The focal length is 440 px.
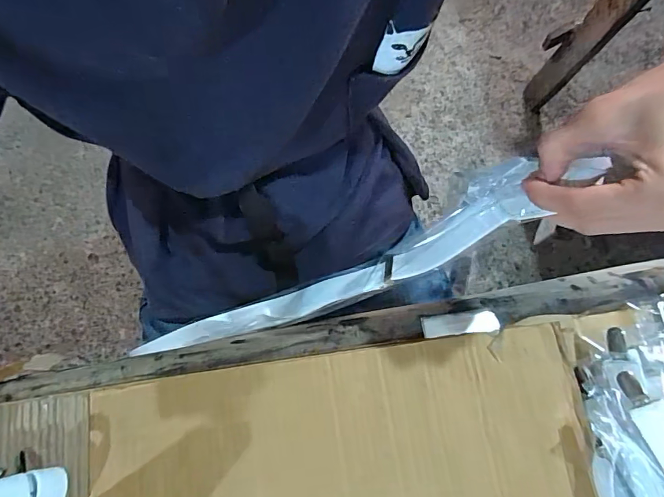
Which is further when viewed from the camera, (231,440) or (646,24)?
(646,24)

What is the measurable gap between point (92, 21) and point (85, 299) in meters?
1.122

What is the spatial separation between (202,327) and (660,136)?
413 mm

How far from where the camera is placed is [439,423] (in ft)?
1.212

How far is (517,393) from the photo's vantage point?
0.368 metres

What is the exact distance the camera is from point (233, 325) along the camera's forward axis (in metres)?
0.443

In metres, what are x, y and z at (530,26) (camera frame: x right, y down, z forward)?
(0.628, -0.705, 1.384)

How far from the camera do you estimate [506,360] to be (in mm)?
374

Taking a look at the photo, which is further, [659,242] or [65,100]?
[659,242]

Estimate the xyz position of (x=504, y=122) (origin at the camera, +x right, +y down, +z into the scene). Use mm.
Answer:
(522, -382, 1326)

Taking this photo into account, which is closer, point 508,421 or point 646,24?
point 508,421

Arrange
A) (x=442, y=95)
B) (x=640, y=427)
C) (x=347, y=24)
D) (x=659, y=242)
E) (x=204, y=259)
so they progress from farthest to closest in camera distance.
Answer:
(x=442, y=95), (x=659, y=242), (x=204, y=259), (x=640, y=427), (x=347, y=24)

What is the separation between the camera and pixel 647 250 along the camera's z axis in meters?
1.065

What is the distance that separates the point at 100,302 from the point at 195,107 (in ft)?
3.421

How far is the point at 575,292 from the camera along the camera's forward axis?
0.414 metres

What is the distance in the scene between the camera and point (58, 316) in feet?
3.793

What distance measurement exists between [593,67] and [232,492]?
1555mm

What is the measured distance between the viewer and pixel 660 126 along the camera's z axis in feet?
0.691

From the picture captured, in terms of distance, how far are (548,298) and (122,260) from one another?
3.615ft

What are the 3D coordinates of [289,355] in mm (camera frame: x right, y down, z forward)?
(-38, 97, 393)

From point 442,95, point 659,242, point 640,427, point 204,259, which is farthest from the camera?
point 442,95

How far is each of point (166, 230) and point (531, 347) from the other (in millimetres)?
356

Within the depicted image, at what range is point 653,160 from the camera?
208 millimetres
